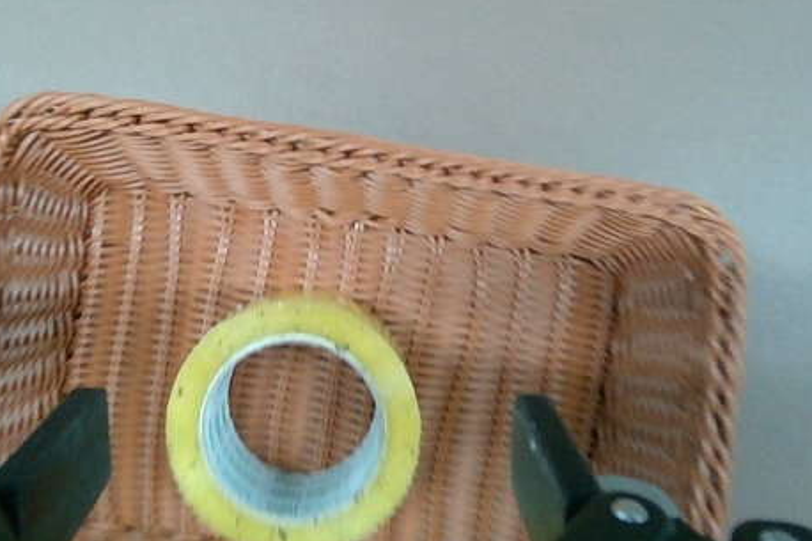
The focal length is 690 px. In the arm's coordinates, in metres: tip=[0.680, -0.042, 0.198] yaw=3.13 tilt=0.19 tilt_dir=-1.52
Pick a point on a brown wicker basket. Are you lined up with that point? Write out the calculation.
Brown wicker basket: pixel (126, 224)
Spot straight below the gripper: (336, 343)
Offset right in the image ~ -0.111 m
Offset up in the image ~ 0.055 m
Image right, in the arm's axes = (cos(yaw), sin(yaw)) = (cos(3.13), sin(3.13)) = (-1.000, 0.012)
Image up, in the arm's axes = (-sin(yaw), cos(yaw)) = (-0.012, -1.000)
Move = offset right * image right + offset up * image up = -0.111 * (-1.000, 0.012) + 0.055 * (-0.012, -1.000) = (0.110, -0.056) m
Goal = tip + move = (0.680, -0.042) + (0.110, -0.056) = (0.790, -0.098) m
Distance to move = sqrt(0.110**2 + (-0.056)**2) = 0.123 m
Lined up (within 0.02 m)? 0.123 >= 0.02, so no
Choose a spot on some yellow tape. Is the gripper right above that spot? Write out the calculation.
Yellow tape: pixel (281, 513)
Spot straight below the gripper: (336, 343)
Offset right in the image ~ -0.026 m
Offset up in the image ~ -0.075 m
Image right, in the arm's axes = (cos(yaw), sin(yaw)) = (cos(3.13), sin(3.13)) = (-1.000, 0.012)
Image up, in the arm's axes = (-sin(yaw), cos(yaw)) = (-0.012, -1.000)
Move = offset right * image right + offset up * image up = -0.026 * (-1.000, 0.012) + (-0.075) * (-0.012, -1.000) = (0.027, 0.075) m
Goal = tip + move = (0.680, -0.042) + (0.027, 0.075) = (0.707, 0.033) m
Distance to move = sqrt(0.027**2 + 0.075**2) = 0.080 m
Lined up (within 0.02 m)? 0.080 >= 0.02, so no
